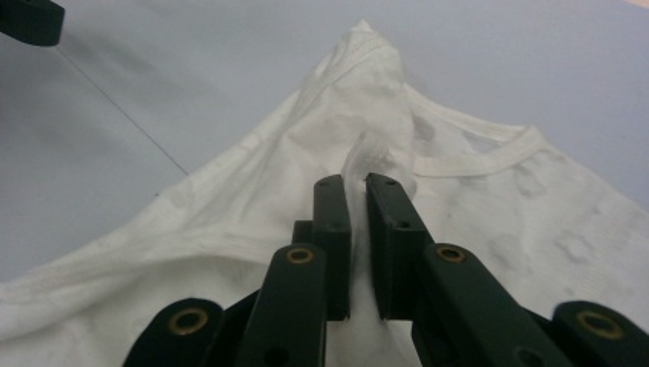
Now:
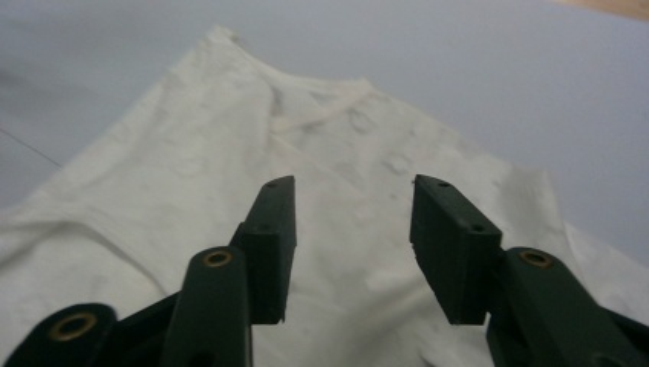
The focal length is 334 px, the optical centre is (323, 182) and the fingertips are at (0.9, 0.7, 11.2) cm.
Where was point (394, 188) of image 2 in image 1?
[570, 281]
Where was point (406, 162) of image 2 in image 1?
[586, 248]
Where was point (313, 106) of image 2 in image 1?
[466, 149]
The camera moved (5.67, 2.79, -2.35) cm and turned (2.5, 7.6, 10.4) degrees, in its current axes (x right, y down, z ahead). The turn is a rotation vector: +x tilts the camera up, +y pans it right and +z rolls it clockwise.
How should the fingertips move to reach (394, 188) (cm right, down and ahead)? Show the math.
In image 1: (570, 281)
Lens distortion: small
With the camera's turn undone = (570, 281) rotated by (-2.5, -7.6, -10.4) degrees = (523, 249)
Disparity in x = 523 - 394 = 129 px
Pixels from centre = 523 - 323 = 200 px
Depth = (focal length * move right - pixels from centre * move ahead) / disparity = (334 * 5.67 - 200 * (-2.35)) / 129 = (1893.78 - (-470)) / 129 = 2363.78 / 129 = 18.3 cm
Right of the camera = (x - centre x) * depth / focal length = (394 - 323) * 18.3 / 334 = 3.9 cm
Down from the camera = (y - centre y) * depth / focal length = (188 - 182) * 18.3 / 334 = 0.3 cm
Offset = (right, down, depth) - fingertips = (3.9, 0.3, 18.3) - (0.9, 0.7, 11.2) = (3.0, -0.4, 7.1) cm
Between the fingers? no
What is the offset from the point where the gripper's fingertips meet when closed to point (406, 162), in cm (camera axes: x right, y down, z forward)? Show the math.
In image 1: (586, 248)
Lens distortion: small
With the camera's turn undone = (586, 248) rotated by (-2.5, -7.6, -10.4) degrees = (530, 216)
Disparity in x = 530 - 406 = 124 px
Pixels from centre = 530 - 323 = 207 px
Depth = (focal length * move right - pixels from centre * move ahead) / disparity = (334 * 5.67 - 207 * (-2.35)) / 124 = (1893.78 - (-486.45)) / 124 = 2380.23 / 124 = 19.2 cm
Right of the camera = (x - centre x) * depth / focal length = (406 - 323) * 19.2 / 334 = 4.8 cm
Down from the camera = (y - centre y) * depth / focal length = (162 - 182) * 19.2 / 334 = -1.1 cm
Offset = (right, down, depth) - fingertips = (4.8, -1.1, 19.2) - (0.9, 0.7, 11.2) = (3.9, -1.8, 8.0) cm
Between the fingers? no
